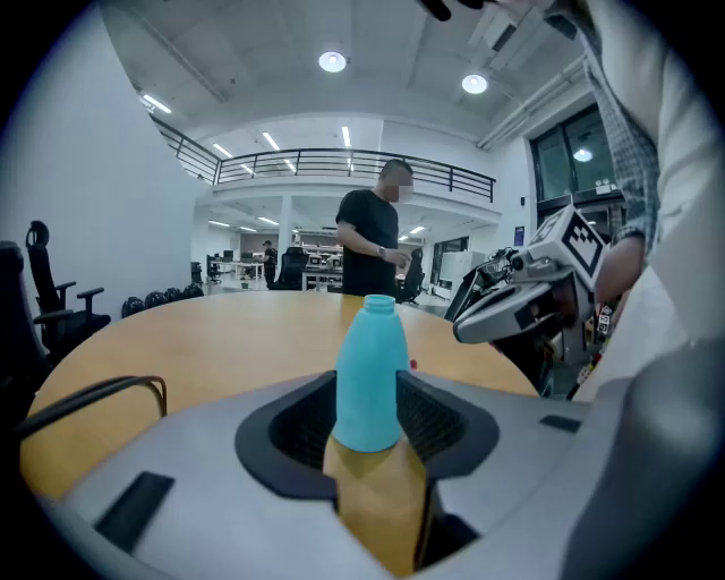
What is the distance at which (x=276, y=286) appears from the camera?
8.778 ft

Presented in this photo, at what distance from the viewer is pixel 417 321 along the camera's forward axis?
56.6 cm

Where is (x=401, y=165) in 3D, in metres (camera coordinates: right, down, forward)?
(0.228, -0.748, 0.887)

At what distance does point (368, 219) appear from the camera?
2.995ft

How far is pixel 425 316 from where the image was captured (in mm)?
623

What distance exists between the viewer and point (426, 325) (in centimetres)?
52.6

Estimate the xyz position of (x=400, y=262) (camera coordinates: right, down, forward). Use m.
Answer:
(0.179, -0.135, 0.817)

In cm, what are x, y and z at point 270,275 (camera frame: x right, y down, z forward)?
(-213.1, -31.9, 360.7)

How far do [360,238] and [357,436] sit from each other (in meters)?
0.83

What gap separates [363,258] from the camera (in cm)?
99.8

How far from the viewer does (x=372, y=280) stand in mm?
1031

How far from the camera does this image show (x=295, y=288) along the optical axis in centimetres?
270.1

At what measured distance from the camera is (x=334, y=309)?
0.62m
